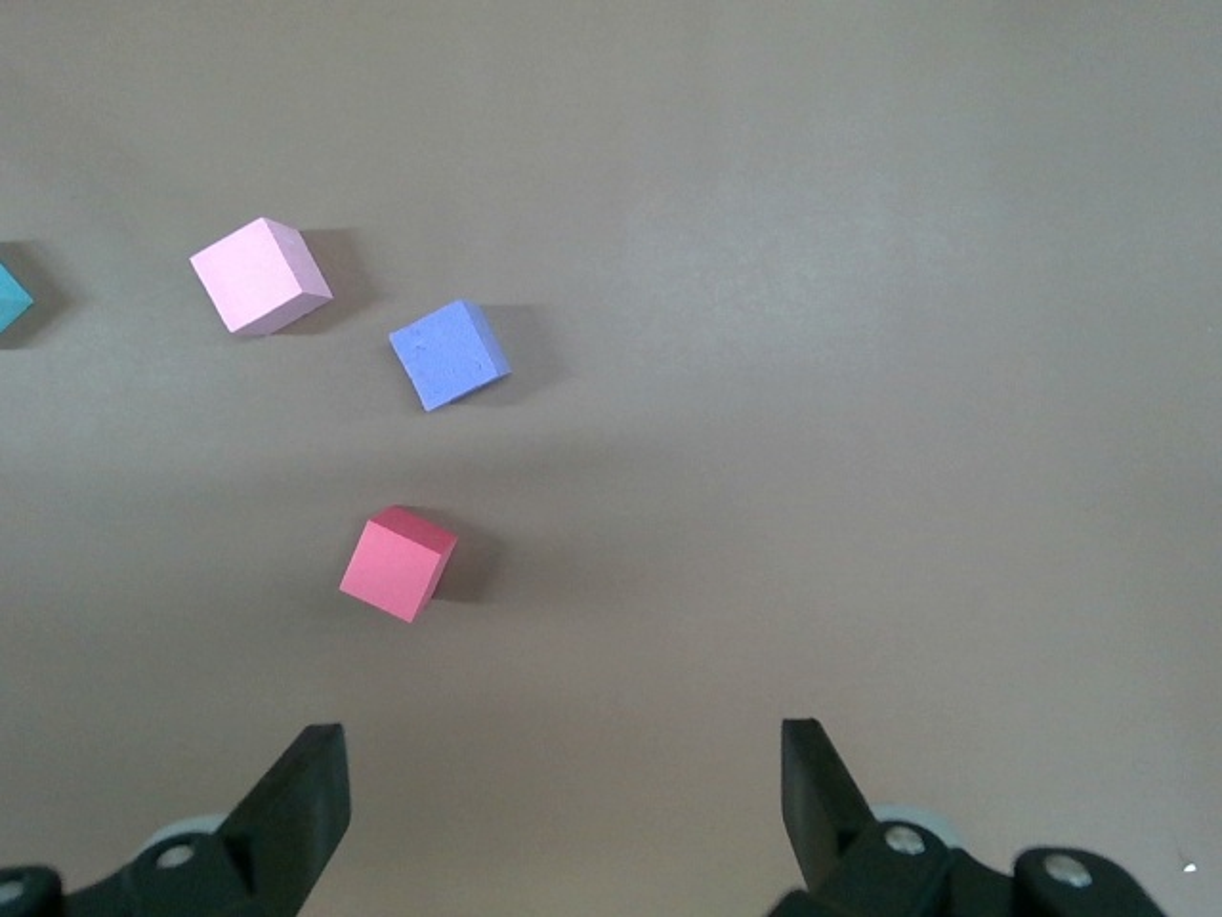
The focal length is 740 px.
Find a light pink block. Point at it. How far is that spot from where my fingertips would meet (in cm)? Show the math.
Where the fingertips would meet: pixel (567, 730), depth: about 16.4 cm
Light pink block: pixel (260, 276), depth: about 52.1 cm
Forward = object depth - fingertip depth = 52.1 - 16.4 = 35.7 cm
Right of the fingertips: about -24.1 cm
Down from the fingertips: about -19.1 cm
Distance = sqrt(forward^2 + right^2 + down^2) = sqrt(35.7^2 + (-24.1)^2 + (-19.1)^2) = 47.1 cm
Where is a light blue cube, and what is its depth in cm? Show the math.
Location: (447, 352)
Edge pixels: (430, 314), (469, 393)
Size in the image = sqrt((469 - 430)^2 + (393 - 314)^2) = 88 px
Physical size: about 6.1 cm
Distance from the camera = focal length * physical size / size in the image = 740 * 6.1 / 88 = 51.3 cm
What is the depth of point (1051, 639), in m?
0.599
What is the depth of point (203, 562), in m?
0.613
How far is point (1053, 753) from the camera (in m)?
0.612
